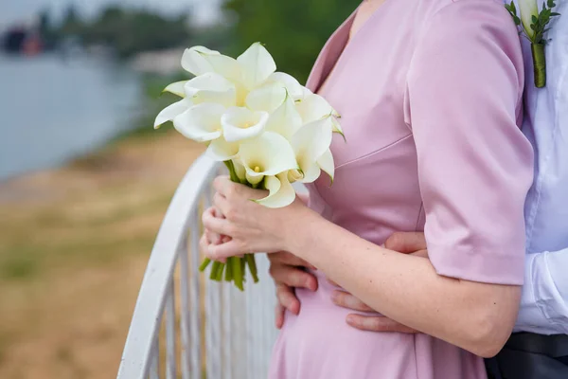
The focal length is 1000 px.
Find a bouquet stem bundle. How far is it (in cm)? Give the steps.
Pixel: (233, 262)
Edge pixels: (232, 162), (235, 285)
Size in pixels = sqrt((235 - 232)**2 + (285 - 162)**2) = 123 px
Real size ~ 15.7 cm
Distance = focal length * real size / size in pixels = 1000 * 15.7 / 123 = 127.6 cm
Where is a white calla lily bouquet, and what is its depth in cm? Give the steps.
Pixel: (253, 128)
Edge pixels: (219, 52), (257, 279)
Size in pixels = sqrt((257 - 219)**2 + (279 - 52)**2) = 230 px
Real size ~ 24.6 cm
Distance = focal length * real size / size in pixels = 1000 * 24.6 / 230 = 107.0 cm
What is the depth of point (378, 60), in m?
1.093
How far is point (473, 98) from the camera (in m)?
0.984
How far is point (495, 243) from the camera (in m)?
0.990
